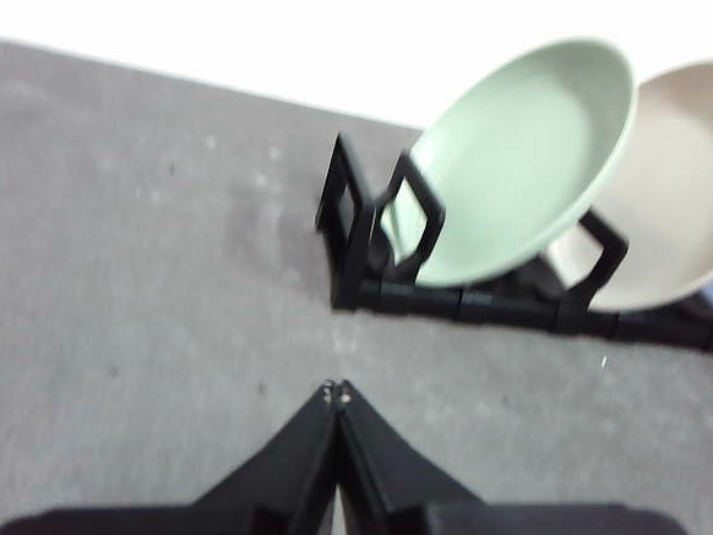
remaining gripper advance to the cream-white plate at (x=669, y=200):
294mm
lateral gap from the jaws to the cream-white plate at (x=669, y=200):
right 245mm
